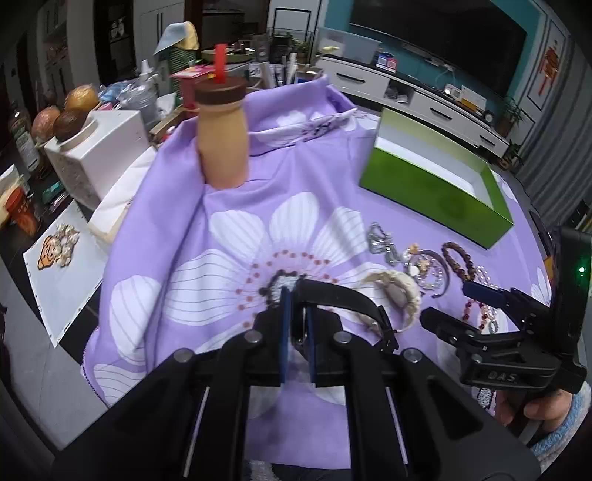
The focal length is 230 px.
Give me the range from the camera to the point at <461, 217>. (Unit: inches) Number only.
11.1
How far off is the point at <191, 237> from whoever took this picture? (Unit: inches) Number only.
9.3
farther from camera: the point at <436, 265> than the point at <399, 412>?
yes
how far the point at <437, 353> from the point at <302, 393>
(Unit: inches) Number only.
6.2
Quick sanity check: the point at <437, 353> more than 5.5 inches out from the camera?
yes
